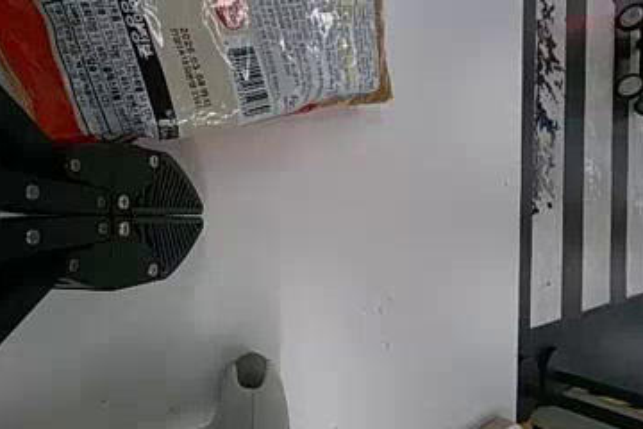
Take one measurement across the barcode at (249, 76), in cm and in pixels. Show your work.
True size ≈ 3.2 cm
Edges: (242, 47), (258, 115)
Apparent size = √((258 − 242)² + (115 − 47)²) = 70 px
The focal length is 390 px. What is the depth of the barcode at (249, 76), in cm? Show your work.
Distance from the camera = focal length × true size ÷ apparent size = 390 × 3.2 ÷ 70 = 17.8 cm
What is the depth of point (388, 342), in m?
0.30
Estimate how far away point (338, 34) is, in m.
0.21
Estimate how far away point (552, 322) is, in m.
2.25
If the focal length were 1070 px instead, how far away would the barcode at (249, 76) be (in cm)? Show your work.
Distance from the camera = focal length × true size ÷ apparent size = 1070 × 3.2 ÷ 70 = 48.9 cm
